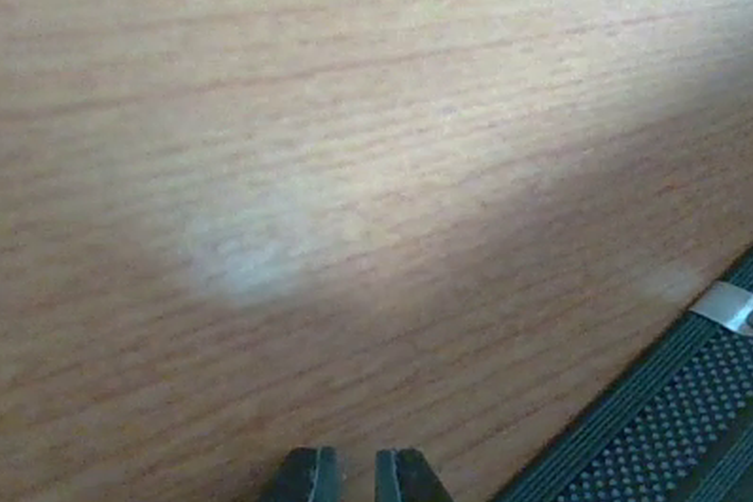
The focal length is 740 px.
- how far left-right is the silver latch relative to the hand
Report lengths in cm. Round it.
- 8 cm to the right.
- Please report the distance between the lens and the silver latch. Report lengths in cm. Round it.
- About 15 cm.
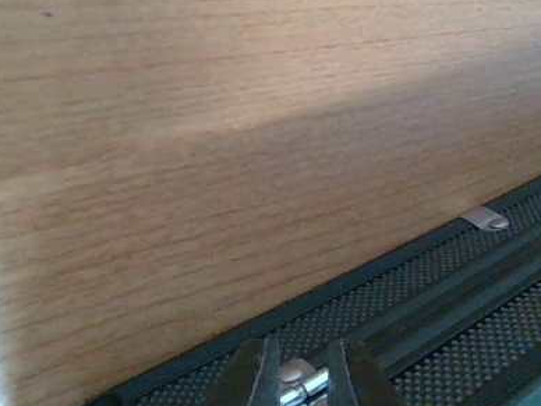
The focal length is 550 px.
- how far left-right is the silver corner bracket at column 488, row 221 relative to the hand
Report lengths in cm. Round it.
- 6 cm to the right.
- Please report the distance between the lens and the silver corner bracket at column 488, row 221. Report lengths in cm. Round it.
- About 18 cm.
